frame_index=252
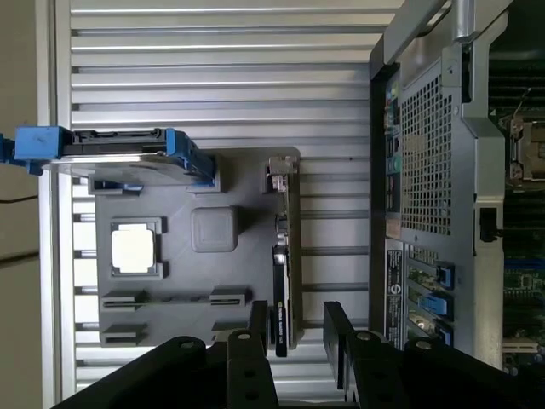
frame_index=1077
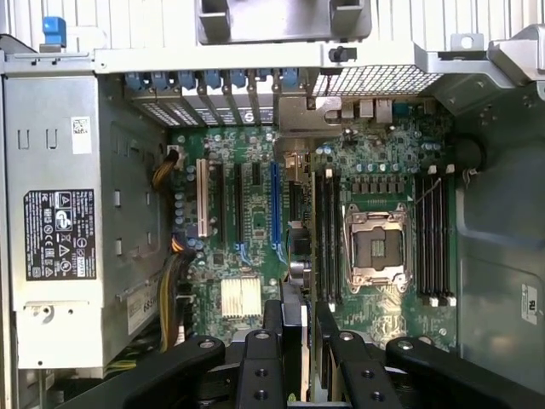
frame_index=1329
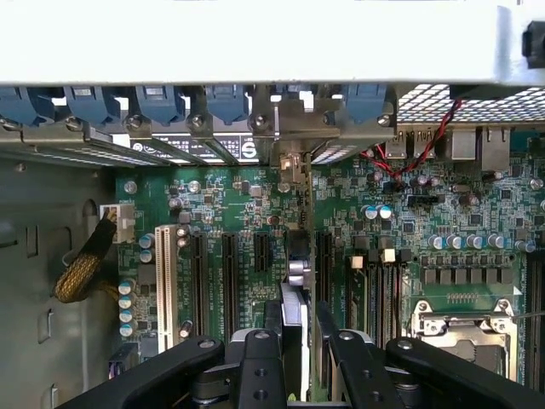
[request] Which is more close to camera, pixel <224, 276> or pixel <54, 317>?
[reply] pixel <54, 317>
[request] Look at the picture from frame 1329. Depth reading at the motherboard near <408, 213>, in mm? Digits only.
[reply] 221
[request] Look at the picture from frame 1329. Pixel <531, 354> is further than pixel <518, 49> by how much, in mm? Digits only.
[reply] 156
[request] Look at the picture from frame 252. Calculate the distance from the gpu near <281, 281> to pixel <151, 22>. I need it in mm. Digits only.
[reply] 306
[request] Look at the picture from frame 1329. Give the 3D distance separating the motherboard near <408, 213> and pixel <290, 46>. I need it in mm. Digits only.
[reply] 178
